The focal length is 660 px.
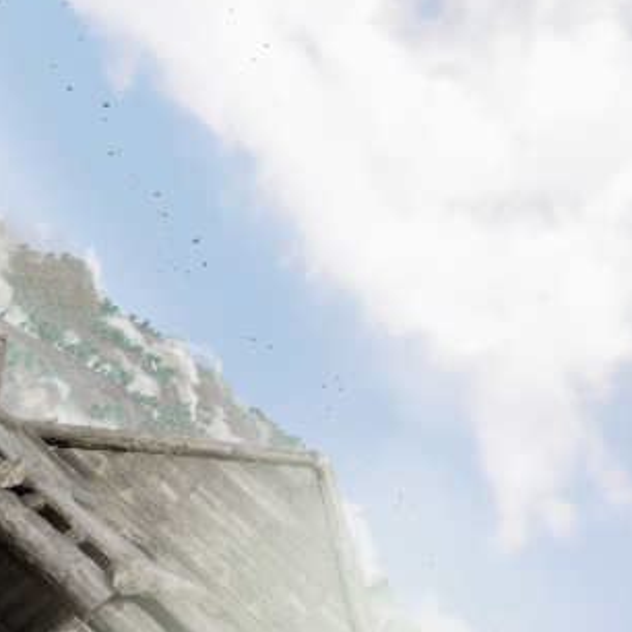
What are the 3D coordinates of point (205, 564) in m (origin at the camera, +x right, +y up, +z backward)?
(-1.79, -4.16, -10.65)

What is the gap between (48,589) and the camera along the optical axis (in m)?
8.00

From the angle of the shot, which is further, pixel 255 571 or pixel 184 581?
pixel 255 571

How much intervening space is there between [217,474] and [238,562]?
1691 millimetres

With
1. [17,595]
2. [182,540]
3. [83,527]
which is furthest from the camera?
[182,540]

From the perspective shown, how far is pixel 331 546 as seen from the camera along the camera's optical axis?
10727 millimetres

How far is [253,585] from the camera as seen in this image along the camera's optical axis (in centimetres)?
1038

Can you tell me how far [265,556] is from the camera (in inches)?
420

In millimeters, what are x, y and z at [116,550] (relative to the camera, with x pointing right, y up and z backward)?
(-2554, -3137, -8669)

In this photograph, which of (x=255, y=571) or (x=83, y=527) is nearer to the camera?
(x=83, y=527)

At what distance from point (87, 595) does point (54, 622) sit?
488 cm

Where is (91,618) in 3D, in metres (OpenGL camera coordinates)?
(-2.65, -3.69, -7.86)

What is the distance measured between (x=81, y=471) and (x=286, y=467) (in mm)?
3458

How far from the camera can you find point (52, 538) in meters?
8.45

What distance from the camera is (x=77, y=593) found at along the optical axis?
785cm

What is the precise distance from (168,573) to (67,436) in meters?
4.30

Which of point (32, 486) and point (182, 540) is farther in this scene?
point (182, 540)

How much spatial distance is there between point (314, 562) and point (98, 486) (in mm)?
3953

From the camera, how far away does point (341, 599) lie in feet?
33.2

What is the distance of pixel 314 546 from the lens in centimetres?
1074

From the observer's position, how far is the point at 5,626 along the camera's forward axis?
31.4ft

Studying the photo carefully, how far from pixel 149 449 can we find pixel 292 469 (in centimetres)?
251

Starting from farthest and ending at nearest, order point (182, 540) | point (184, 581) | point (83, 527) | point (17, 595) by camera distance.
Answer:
point (182, 540), point (17, 595), point (184, 581), point (83, 527)
